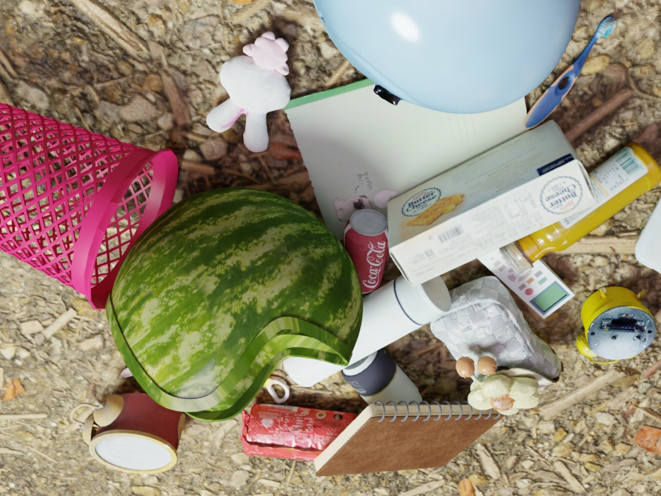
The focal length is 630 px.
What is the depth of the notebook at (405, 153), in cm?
70.3
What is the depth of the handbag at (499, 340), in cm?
77.7
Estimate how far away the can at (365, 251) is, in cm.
73.9
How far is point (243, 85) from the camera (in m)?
0.643
